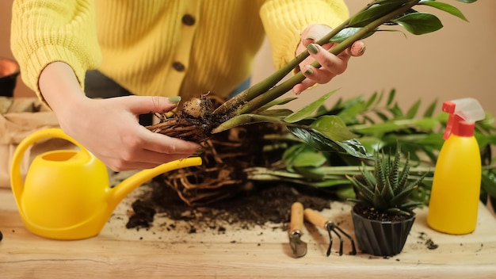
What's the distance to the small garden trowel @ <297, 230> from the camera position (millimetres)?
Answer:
1223 millimetres
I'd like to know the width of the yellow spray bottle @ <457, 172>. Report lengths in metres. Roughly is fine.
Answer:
0.07 metres
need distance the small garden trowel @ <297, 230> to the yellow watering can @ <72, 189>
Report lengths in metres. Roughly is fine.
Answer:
0.33 metres
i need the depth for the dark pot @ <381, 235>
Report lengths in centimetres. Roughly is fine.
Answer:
118 centimetres
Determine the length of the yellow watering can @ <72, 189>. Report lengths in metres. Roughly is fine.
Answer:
0.27 metres
